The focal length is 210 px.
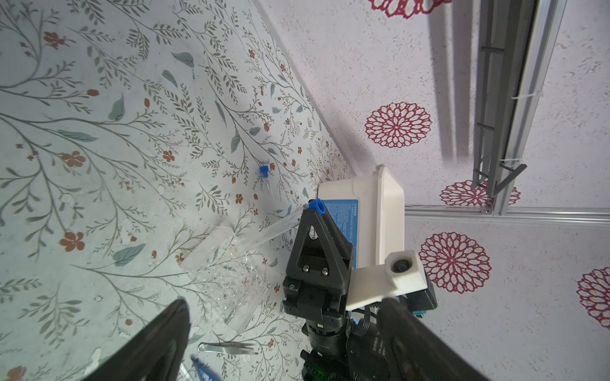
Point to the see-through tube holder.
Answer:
(227,264)

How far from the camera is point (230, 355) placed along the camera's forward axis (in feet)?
1.142

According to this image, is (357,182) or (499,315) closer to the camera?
(357,182)

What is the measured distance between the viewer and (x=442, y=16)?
15.11 inches

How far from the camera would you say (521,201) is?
701mm

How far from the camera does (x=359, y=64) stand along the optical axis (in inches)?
19.63

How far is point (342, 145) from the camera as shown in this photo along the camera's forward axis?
0.714 meters

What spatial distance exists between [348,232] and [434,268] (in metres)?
0.557

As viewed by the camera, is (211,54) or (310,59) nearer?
(211,54)

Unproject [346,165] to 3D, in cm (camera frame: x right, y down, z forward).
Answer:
(20.3, -7.5, 73.2)

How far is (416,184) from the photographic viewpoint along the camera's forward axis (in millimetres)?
804

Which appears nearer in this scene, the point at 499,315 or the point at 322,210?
the point at 322,210

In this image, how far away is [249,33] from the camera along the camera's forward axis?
399 millimetres

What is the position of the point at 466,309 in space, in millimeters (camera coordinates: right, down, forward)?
(597, 372, 704)

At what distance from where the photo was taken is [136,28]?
0.257m

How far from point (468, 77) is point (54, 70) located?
2.177ft

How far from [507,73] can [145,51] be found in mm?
499
